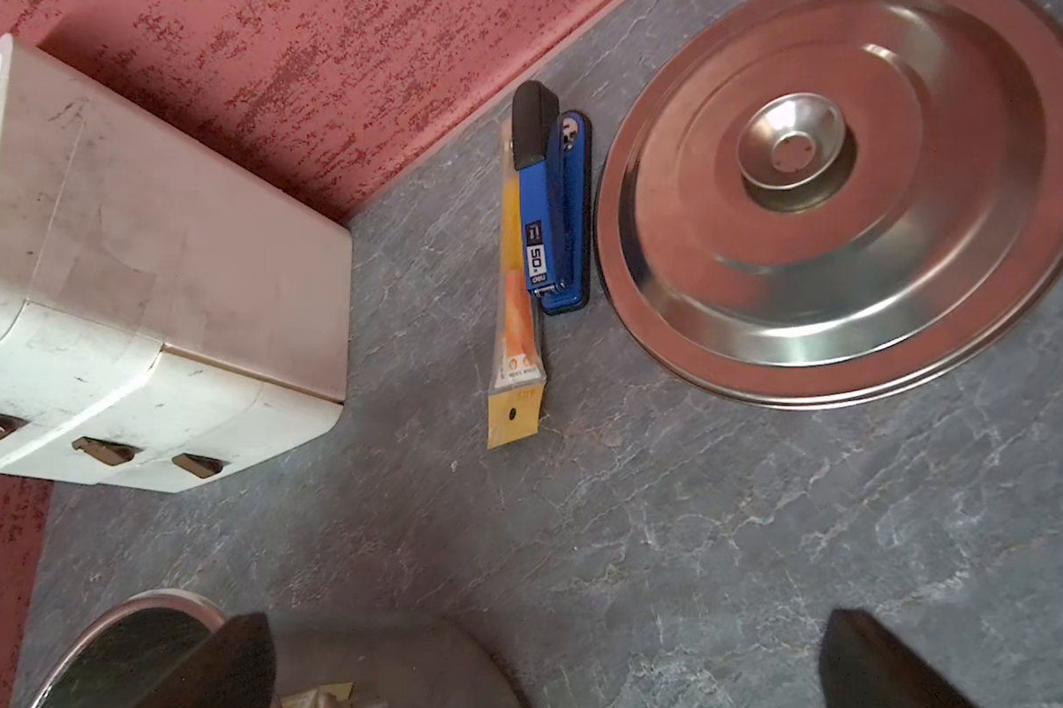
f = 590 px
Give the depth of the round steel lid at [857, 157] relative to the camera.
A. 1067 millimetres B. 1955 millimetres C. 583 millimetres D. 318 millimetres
D
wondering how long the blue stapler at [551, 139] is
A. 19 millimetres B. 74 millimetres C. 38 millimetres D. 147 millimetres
D
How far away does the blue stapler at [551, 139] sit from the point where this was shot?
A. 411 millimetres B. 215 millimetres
A
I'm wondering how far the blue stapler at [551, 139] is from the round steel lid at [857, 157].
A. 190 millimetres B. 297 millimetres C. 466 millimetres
A
